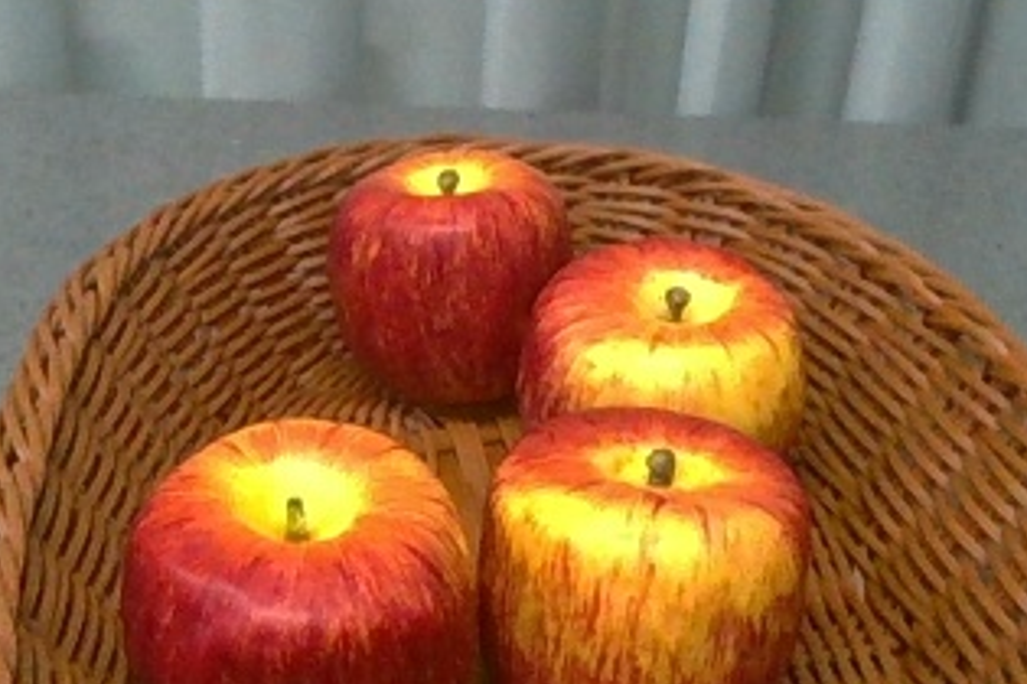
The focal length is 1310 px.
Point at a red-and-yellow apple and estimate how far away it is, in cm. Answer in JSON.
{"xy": [448, 242], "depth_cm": 34.3}
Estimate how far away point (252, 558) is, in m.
0.23
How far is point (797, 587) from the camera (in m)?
0.25
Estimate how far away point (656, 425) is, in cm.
27.5
